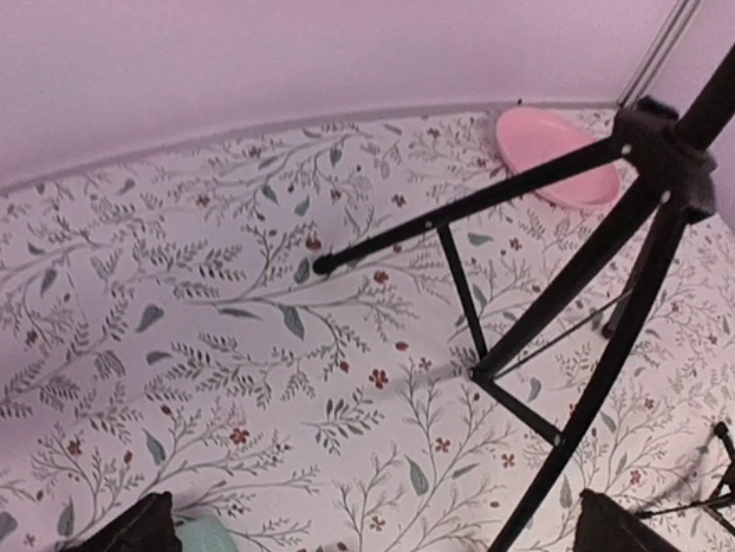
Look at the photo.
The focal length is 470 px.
**Which of the two, the surface at (136,199) or the surface at (608,389), is further from the camera?**
surface at (136,199)

**In this picture, how far from the camera is the surface at (133,212) (cm)? Number only.**
44.6

**How much farther from the camera is the surface at (304,180) than the surface at (100,58) (cm)? Number only.**
12.0

**From this vantage point, how far off is the surface at (461,293) (cm)? Number only.**
36.4

**Checking: how far is the surface at (347,412) from my camera right now (cm)? Number only.**
37.8

